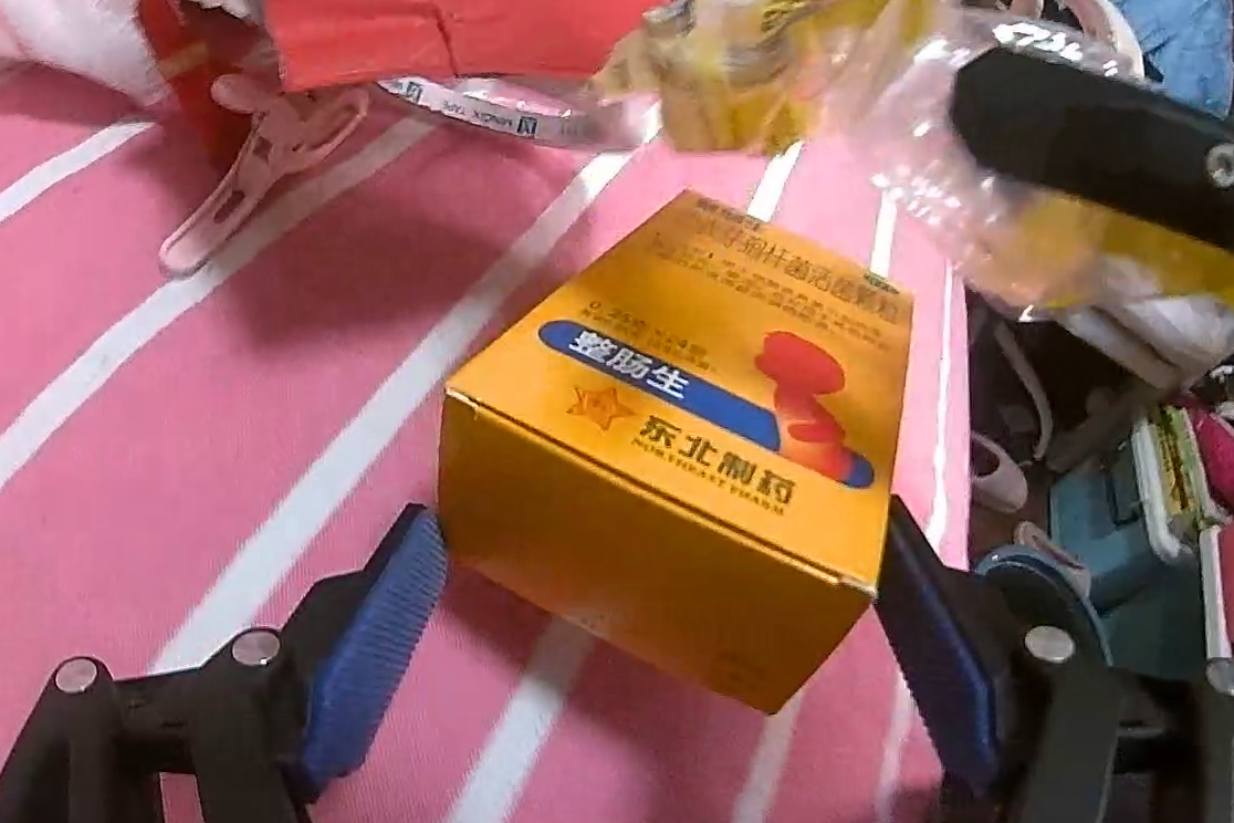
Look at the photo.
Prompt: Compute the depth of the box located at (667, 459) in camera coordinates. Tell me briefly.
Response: The estimated depth of the box located at (667, 459) from the camera is 0.099 m.

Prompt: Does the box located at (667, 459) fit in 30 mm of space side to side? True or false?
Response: false

